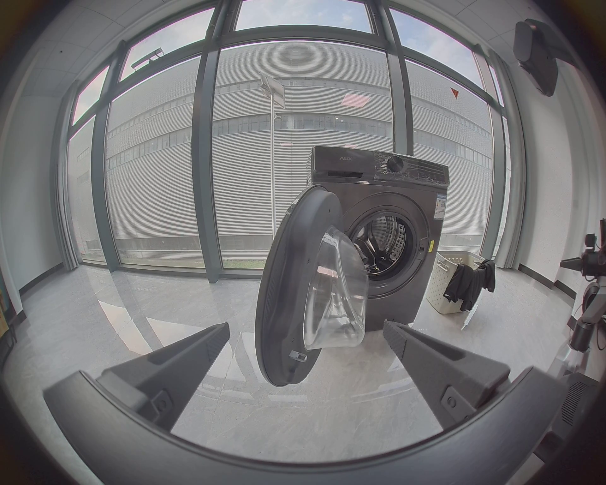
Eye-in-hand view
Q: Nearer to camera: the surface at 250,172, or the surface at 409,284? Tell me briefly.
A: It's the surface at 409,284.
Q: Tell me how far into the scene the surface at 246,173 sits, measured from the camera. In millimeters, please. Tell me briefly.
A: Maybe 1107mm.
Q: Say the depth of the surface at 292,176. In millimeters, please. Tell me briefly.
A: 1122mm.
Q: Depth to the surface at 235,212, please. In millimeters, please. Tell me briefly.
A: It's roughly 1192mm from the lens.
Q: Give me the depth of the surface at 204,270. In millimeters, please. Tell me briefly.
A: The surface at 204,270 sits about 1290mm away.
Q: Find the distance between the surface at 160,234 and the camera. In millimeters, please. Tell me briefly.
A: Depth: 1206mm.
Q: Distance, the surface at 160,234 to the surface at 250,172? In millimeters, please. Tell me briefly.
A: 1021mm
